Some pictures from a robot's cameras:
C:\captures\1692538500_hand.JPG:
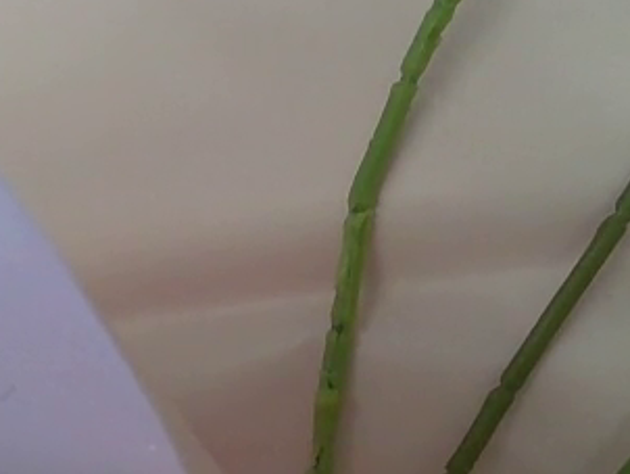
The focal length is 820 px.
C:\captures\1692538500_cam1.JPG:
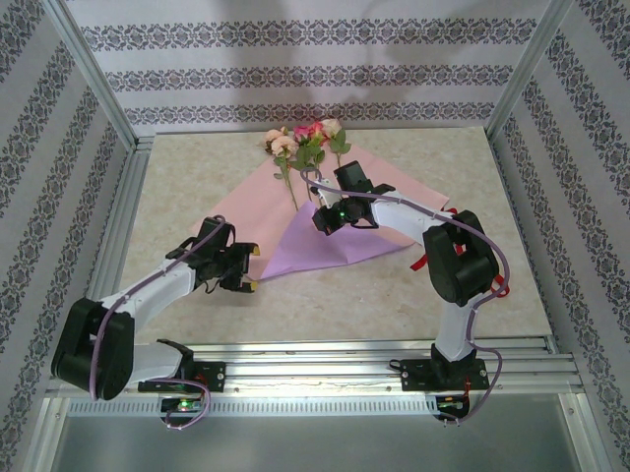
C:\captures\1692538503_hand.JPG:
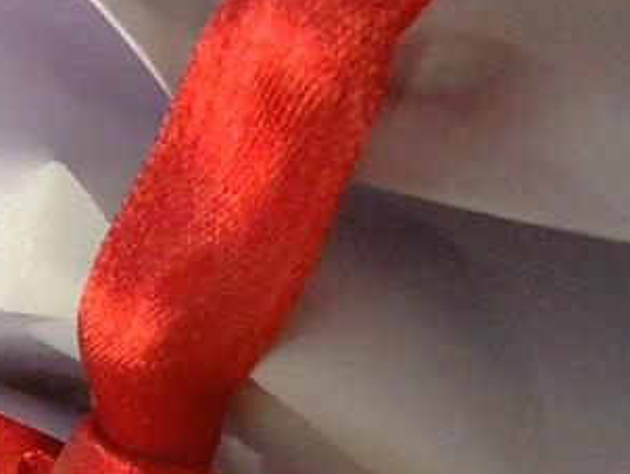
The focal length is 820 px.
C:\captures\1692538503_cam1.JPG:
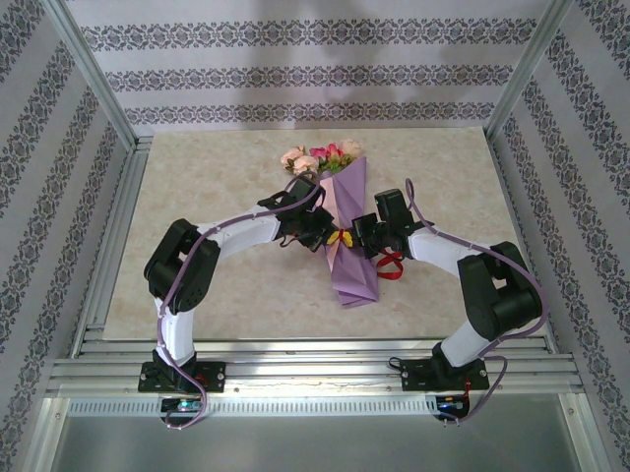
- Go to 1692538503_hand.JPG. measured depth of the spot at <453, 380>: 0.070 m
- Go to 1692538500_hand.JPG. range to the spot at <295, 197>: 0.173 m
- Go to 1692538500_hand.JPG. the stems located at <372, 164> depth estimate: 0.168 m
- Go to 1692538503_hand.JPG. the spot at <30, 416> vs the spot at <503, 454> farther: the spot at <30, 416>
